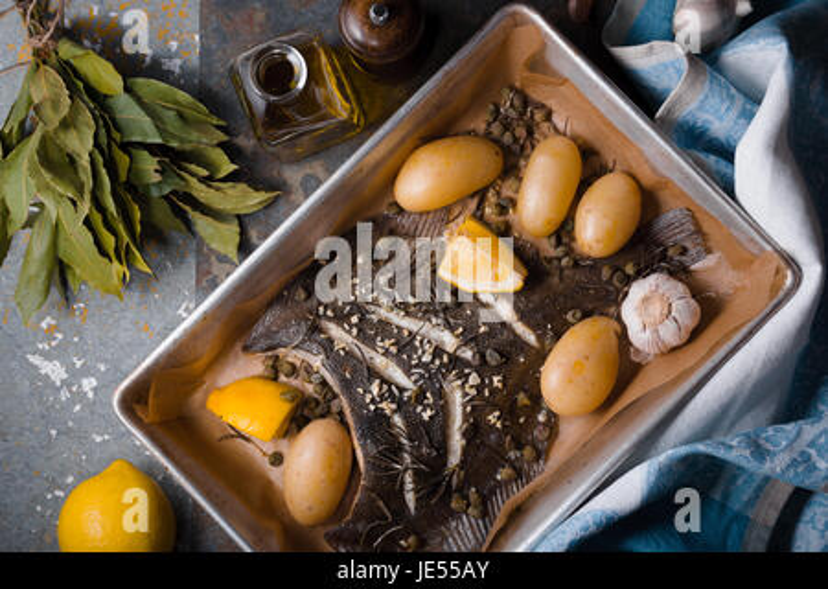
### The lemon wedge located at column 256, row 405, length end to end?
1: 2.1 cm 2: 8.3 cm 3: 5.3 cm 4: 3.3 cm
3

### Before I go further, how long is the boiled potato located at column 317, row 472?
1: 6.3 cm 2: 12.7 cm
1

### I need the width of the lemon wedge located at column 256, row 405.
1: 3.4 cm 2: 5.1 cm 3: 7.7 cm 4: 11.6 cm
1

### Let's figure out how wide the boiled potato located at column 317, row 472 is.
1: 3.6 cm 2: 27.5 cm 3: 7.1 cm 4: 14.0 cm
1

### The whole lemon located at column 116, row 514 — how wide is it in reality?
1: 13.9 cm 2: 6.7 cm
2

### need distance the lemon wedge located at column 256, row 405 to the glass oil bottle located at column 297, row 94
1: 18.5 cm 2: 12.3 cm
1

